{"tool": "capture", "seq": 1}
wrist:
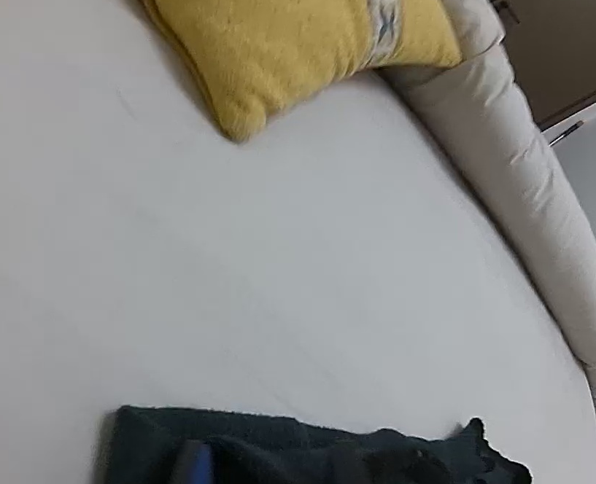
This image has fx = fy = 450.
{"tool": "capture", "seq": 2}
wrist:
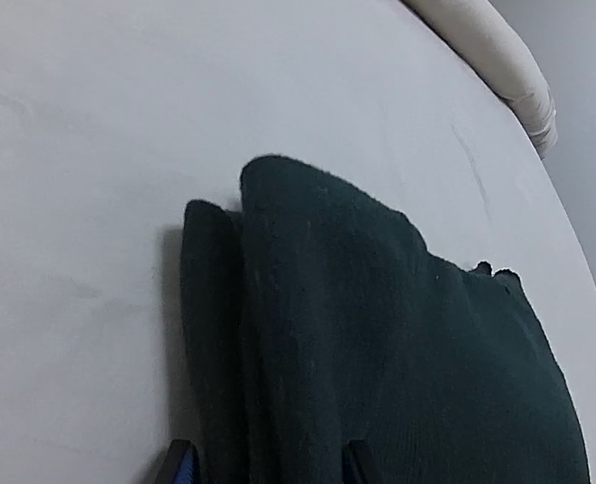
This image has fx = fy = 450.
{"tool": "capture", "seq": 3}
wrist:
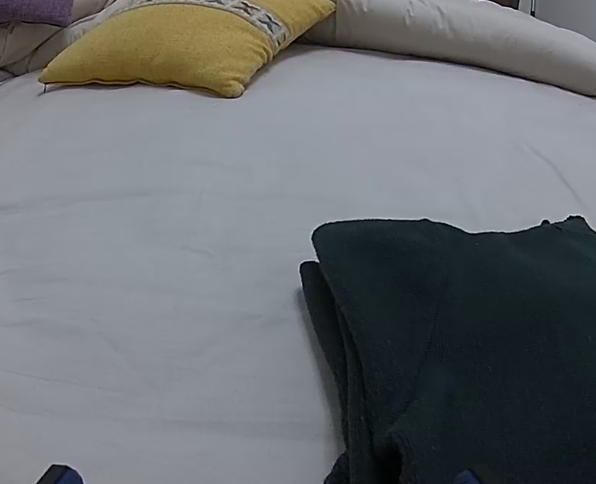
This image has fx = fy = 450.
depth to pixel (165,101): 60.4 centimeters
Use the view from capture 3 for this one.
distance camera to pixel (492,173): 44.4 centimeters
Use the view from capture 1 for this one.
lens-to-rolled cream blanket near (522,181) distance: 55.4 centimeters
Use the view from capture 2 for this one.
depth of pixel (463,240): 32.4 centimeters
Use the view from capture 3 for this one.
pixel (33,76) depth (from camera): 85.4 centimeters
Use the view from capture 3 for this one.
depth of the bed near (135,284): 28.5 centimeters
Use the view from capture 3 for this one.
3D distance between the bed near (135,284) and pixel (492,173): 36.7 centimeters
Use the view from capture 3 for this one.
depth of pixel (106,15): 88.1 centimeters
